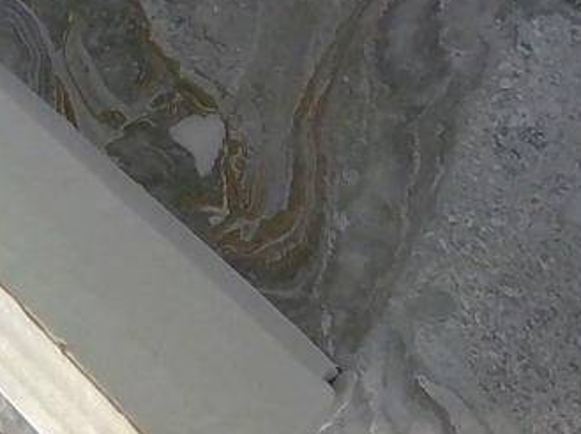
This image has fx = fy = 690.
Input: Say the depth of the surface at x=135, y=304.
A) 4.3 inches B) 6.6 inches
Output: A
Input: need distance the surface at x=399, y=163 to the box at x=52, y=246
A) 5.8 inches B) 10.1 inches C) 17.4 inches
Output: A
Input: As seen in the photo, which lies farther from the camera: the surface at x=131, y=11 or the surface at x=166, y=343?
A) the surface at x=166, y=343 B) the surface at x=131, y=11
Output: B
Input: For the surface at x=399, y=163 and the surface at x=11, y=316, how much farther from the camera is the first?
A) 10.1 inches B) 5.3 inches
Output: B
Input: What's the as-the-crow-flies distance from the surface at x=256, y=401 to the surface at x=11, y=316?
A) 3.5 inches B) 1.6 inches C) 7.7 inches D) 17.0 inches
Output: B
